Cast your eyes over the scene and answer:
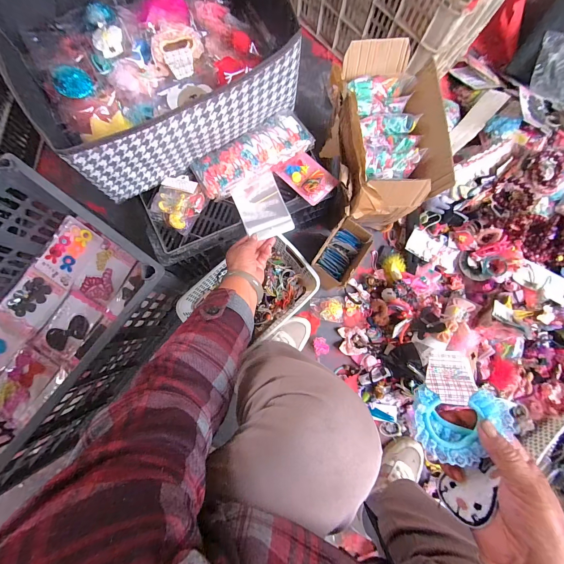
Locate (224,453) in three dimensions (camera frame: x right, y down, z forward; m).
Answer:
(-0.059, 0.177, 0.286)

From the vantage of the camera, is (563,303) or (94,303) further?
(563,303)

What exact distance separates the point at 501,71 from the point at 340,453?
118.8 cm

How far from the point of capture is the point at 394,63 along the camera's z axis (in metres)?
0.60

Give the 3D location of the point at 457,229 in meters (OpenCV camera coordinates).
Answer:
(0.477, -0.142, 0.756)

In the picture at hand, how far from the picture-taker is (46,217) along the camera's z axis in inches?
23.01

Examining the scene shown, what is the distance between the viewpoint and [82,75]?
0.46 meters

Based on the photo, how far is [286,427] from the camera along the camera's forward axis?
259mm

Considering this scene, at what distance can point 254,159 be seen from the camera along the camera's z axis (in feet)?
1.70

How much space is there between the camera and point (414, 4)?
2.046ft

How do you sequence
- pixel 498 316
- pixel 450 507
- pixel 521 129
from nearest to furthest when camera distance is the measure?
1. pixel 450 507
2. pixel 498 316
3. pixel 521 129

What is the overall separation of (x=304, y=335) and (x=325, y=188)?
13.58 inches

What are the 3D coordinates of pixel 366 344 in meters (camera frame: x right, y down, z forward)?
(0.214, 0.158, 0.705)

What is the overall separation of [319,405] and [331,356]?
47.3 cm

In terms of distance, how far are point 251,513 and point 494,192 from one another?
868 mm

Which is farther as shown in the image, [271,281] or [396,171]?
[271,281]

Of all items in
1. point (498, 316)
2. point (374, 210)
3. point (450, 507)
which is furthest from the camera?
point (498, 316)

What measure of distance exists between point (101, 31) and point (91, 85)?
8.8 centimetres

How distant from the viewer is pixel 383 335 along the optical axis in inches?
28.39

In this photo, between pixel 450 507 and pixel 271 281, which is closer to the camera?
pixel 450 507

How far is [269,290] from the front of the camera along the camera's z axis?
0.68 meters

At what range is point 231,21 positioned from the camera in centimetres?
50.0

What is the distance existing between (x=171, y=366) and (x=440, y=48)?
89.8 cm
